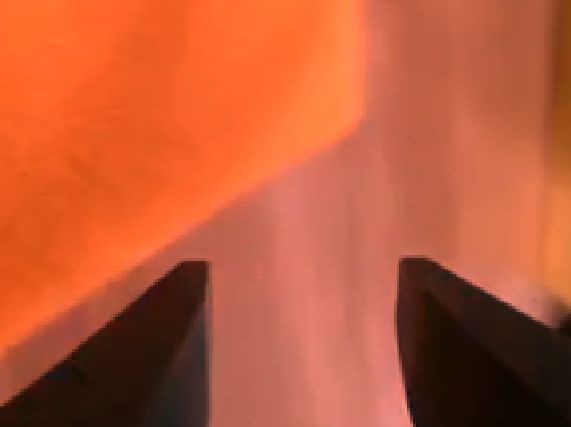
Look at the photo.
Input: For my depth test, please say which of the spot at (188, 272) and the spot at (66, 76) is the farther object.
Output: spot at (66, 76)
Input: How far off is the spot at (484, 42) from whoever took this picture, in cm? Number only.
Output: 23.8
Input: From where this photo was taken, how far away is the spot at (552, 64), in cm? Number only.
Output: 28.0
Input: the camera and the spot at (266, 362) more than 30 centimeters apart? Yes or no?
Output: no
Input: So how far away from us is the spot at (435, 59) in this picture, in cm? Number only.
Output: 22.1
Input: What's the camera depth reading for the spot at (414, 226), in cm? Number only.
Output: 24.9
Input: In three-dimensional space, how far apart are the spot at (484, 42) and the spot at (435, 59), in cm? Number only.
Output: 2.6
